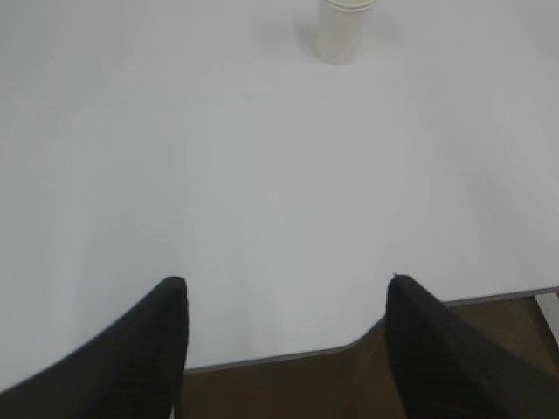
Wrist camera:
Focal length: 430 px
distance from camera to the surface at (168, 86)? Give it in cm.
Around 48.7cm
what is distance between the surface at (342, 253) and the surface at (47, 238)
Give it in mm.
Around 255mm
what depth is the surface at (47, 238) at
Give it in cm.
Around 37.3cm
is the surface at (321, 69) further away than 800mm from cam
No
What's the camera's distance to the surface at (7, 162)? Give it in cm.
Around 41.8cm
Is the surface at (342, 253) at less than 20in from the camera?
Yes
